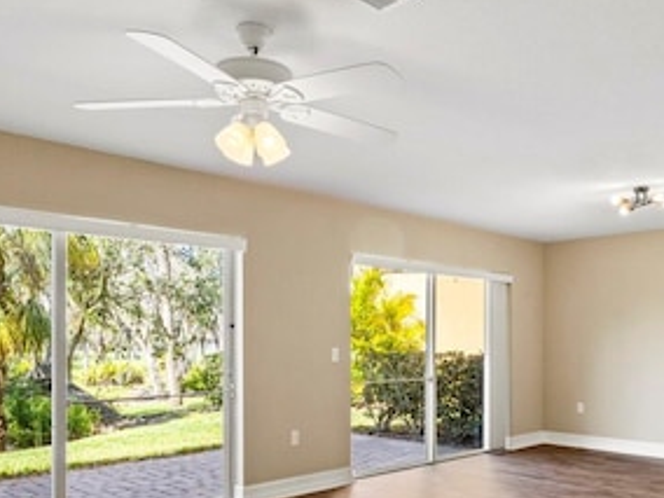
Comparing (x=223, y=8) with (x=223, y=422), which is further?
(x=223, y=422)

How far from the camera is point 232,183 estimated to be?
5.52m

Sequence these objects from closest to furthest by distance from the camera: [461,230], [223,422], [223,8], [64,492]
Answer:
[223,8] → [64,492] → [223,422] → [461,230]

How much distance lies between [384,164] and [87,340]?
7.96 ft

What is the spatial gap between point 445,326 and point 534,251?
1816mm

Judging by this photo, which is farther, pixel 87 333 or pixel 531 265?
pixel 531 265

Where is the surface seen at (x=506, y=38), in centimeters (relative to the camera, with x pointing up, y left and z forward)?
(88, -76, 290)

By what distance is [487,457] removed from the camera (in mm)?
7102

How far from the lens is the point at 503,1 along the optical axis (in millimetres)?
2600

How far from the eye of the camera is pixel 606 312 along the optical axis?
762cm

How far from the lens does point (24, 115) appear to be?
4178 millimetres

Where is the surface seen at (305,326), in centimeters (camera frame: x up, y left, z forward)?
(-70, 21, 581)

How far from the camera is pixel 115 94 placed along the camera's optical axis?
3780 millimetres

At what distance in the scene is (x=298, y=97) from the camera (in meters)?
3.02

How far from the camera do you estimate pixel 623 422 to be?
7.27m

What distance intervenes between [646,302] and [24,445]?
6325mm

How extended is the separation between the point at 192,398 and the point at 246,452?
1.99 ft

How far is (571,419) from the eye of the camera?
25.6 ft

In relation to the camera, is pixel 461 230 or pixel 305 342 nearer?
pixel 305 342

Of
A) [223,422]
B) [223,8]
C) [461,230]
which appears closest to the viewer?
[223,8]

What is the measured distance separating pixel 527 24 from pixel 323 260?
11.6 ft

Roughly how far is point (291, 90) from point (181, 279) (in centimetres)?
272

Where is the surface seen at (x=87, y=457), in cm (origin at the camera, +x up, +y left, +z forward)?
(-150, 171, 474)
